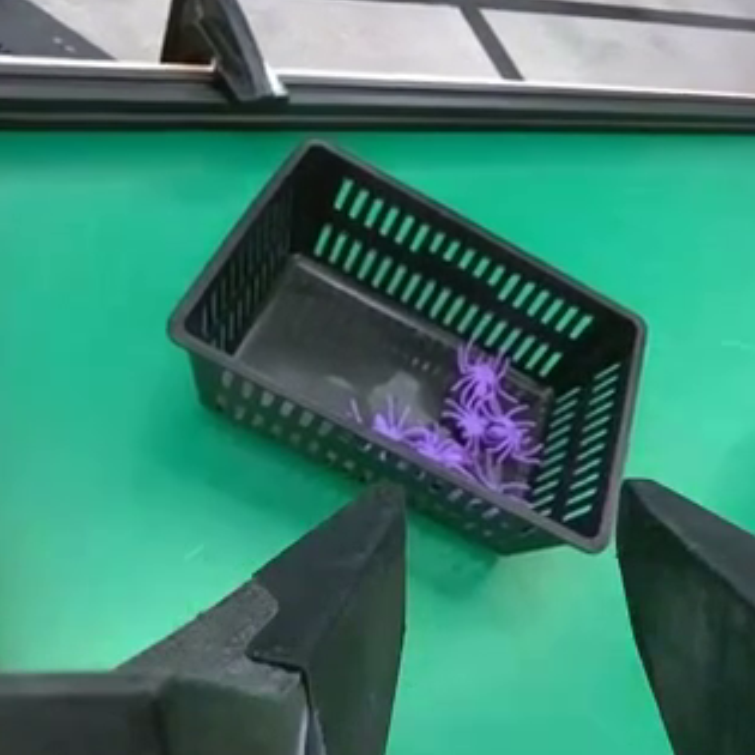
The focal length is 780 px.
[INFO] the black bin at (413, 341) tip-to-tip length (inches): 6.1
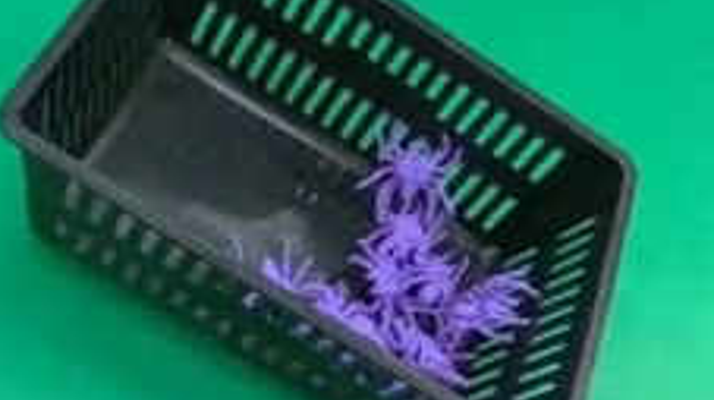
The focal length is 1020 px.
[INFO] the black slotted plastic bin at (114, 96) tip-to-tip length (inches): 6.1
